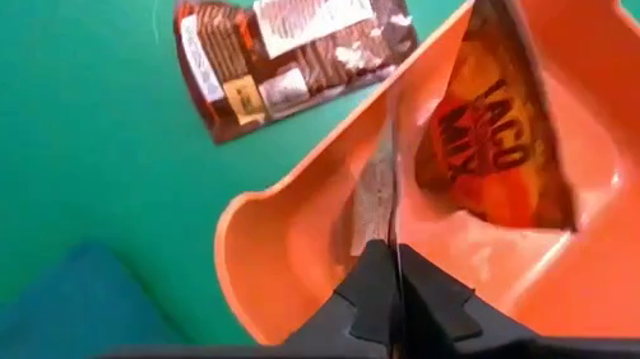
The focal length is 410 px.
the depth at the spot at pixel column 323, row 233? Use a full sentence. The estimated depth of the spot at pixel column 323, row 233 from the camera is 22.7 centimetres.
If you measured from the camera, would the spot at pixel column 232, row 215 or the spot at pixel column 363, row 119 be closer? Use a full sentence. Out of the spot at pixel column 232, row 215 and the spot at pixel column 363, row 119, closest to the camera is the spot at pixel column 232, row 215.
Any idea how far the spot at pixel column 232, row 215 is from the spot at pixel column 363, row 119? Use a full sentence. The distance separating the spot at pixel column 232, row 215 and the spot at pixel column 363, row 119 is roughly 7.3 centimetres.
